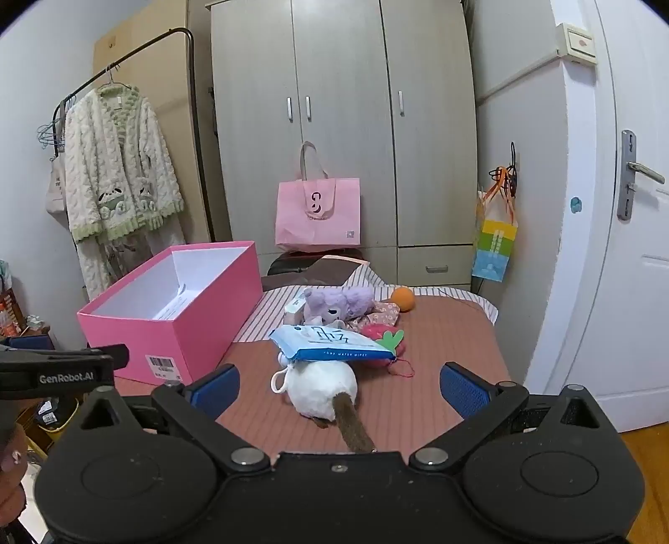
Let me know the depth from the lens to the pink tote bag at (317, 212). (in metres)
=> Its depth is about 1.113 metres.
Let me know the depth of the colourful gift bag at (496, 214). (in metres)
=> Its depth is about 0.813 metres.
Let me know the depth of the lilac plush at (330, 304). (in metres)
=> Its depth is about 0.412 metres.
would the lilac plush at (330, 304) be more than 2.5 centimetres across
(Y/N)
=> Y.
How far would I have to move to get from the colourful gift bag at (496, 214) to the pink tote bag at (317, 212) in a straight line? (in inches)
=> It's about 24.5 inches.
